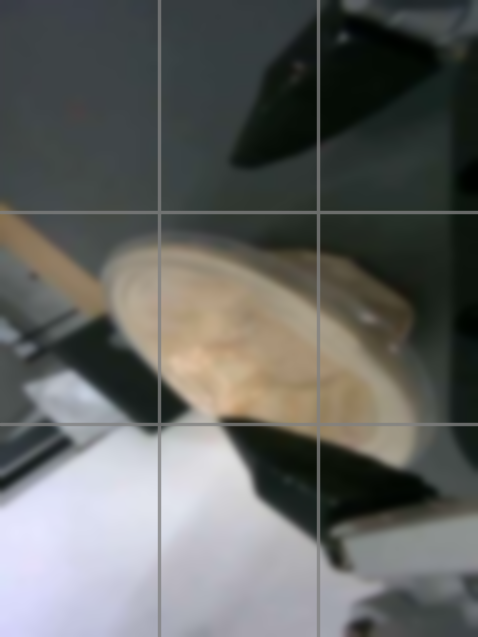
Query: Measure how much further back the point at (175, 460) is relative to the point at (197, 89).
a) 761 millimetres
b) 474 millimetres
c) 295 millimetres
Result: b) 474 millimetres
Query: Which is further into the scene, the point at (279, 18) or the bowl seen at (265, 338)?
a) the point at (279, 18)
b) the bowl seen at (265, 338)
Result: b) the bowl seen at (265, 338)
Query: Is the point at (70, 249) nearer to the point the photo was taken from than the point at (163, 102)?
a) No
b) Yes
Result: a) No
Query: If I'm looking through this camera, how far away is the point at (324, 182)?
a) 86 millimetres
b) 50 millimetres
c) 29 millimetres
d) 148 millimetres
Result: d) 148 millimetres
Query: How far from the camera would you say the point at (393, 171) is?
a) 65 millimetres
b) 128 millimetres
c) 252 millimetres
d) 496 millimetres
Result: b) 128 millimetres
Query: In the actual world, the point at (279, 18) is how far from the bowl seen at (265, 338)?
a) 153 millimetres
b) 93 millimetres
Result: a) 153 millimetres
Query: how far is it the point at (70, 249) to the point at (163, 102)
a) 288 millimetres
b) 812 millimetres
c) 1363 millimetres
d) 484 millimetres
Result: a) 288 millimetres
